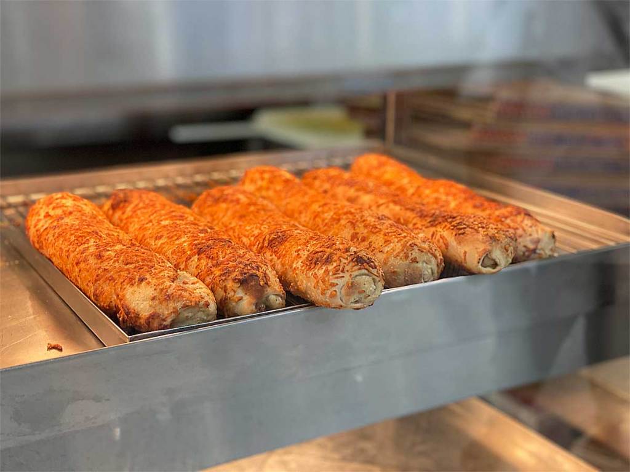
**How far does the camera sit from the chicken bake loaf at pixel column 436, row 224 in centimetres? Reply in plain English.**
Measured from the camera, the chicken bake loaf at pixel column 436, row 224 is 119.7 cm away.

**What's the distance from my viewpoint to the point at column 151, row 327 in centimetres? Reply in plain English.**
From the viewpoint of this photo, the point at column 151, row 327 is 103.2 cm away.

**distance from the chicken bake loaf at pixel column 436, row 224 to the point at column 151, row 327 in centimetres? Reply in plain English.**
The 3D distance between the chicken bake loaf at pixel column 436, row 224 and the point at column 151, row 327 comes to 31.8 cm.

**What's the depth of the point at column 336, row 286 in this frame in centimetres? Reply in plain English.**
The point at column 336, row 286 has a depth from the camera of 106.0 cm.

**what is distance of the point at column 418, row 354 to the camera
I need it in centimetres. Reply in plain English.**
The depth at the point at column 418, row 354 is 116.9 cm.

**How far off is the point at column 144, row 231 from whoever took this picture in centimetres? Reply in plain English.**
The point at column 144, row 231 has a depth from the camera of 120.2 cm.

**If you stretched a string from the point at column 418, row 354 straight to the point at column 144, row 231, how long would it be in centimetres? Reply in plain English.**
In the real scene, the point at column 418, row 354 and the point at column 144, row 231 are separated by 29.4 cm, point to point.

